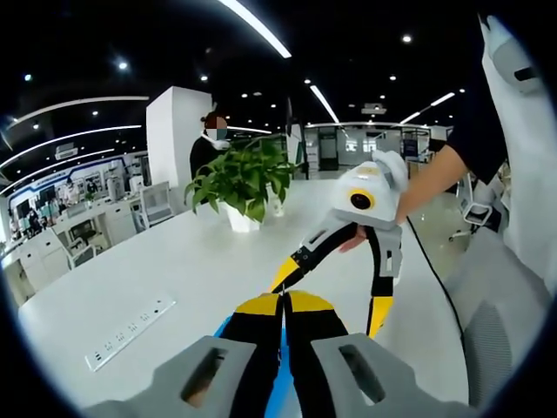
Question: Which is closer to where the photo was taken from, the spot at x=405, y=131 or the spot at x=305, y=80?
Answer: the spot at x=305, y=80

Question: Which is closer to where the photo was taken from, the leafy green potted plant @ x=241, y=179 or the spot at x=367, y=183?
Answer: the spot at x=367, y=183

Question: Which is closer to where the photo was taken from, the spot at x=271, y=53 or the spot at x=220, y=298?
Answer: the spot at x=220, y=298

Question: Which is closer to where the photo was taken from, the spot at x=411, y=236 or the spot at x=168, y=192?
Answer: the spot at x=411, y=236

